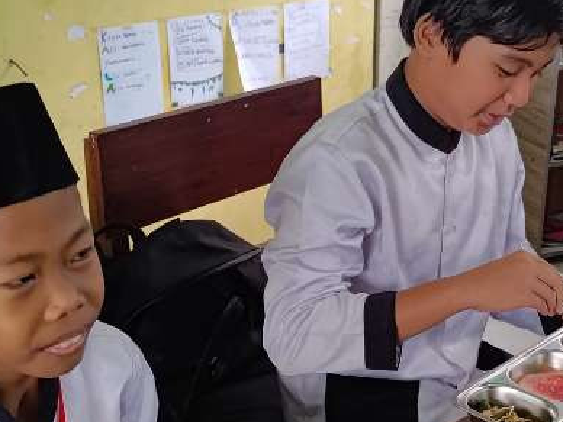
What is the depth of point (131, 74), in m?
3.150
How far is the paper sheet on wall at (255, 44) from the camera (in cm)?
346.7
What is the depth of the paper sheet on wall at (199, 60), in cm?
331.2
